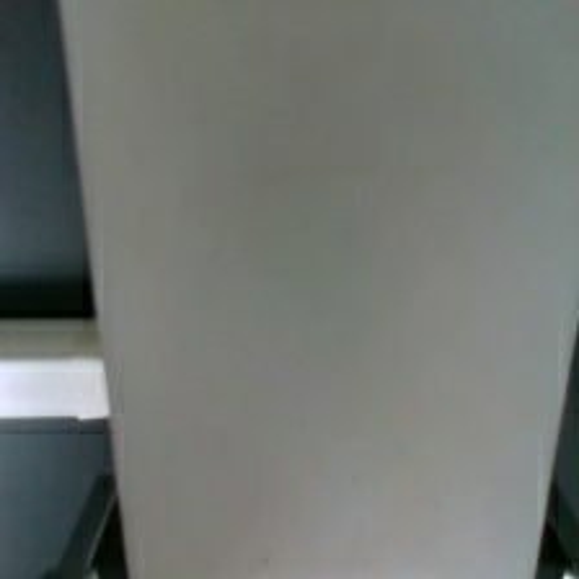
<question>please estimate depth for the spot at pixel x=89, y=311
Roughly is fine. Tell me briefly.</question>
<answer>Looks like 246 mm.</answer>
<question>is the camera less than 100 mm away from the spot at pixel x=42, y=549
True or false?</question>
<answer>False</answer>
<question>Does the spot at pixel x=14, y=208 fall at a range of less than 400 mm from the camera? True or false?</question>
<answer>True</answer>
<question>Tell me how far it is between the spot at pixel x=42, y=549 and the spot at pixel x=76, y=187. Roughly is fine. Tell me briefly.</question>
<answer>approx 147 mm</answer>
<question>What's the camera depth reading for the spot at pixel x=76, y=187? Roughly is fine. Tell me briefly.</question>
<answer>Roughly 231 mm.</answer>
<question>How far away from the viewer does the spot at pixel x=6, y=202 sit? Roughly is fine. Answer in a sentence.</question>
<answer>Its depth is about 230 mm.</answer>
